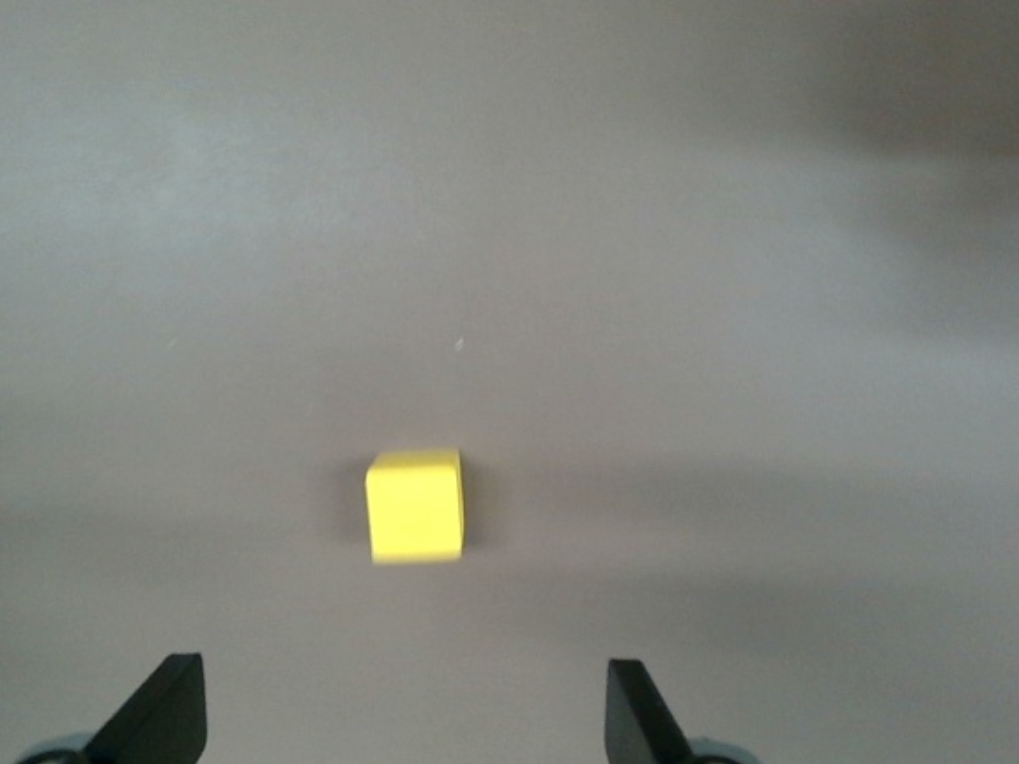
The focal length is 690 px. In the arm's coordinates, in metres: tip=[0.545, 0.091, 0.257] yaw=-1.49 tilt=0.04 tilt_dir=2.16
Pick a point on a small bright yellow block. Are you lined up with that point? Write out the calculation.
Small bright yellow block: at (414, 508)
Where the gripper would land: (448, 486)
Error right in the picture ≈ -0.019 m
Error up in the picture ≈ -0.012 m
Picture right, in the arm's axes = (cos(yaw), sin(yaw)) = (cos(-1.49), sin(-1.49)) = (0.081, -0.997)
Picture up, in the arm's axes = (-sin(yaw), cos(yaw)) = (0.997, 0.081)
Move = error right × picture right + error up × picture up = -0.019 × (0.081, -0.997) + (-0.012) × (0.997, 0.081) = (-0.014, 0.018) m
New position = tip + move = (0.545, 0.091) + (-0.014, 0.018) = (0.531, 0.109) m
Distance to move = √((-0.014)² + 0.018²) = 0.023 m
Lined up (within 0.02 m)? 0.023 ≥ 0.02, so no
